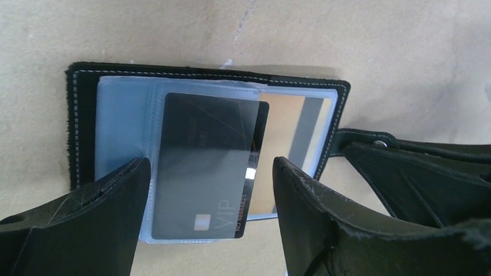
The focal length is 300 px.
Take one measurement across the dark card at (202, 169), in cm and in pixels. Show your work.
True size ≈ 5.4 cm
Edges: (157, 164), (253, 175)
Apparent size = √((253 - 157)² + (175 - 164)²) = 97 px
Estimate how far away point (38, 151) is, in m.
0.14
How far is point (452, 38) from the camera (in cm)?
22.7
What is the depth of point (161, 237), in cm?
16.5
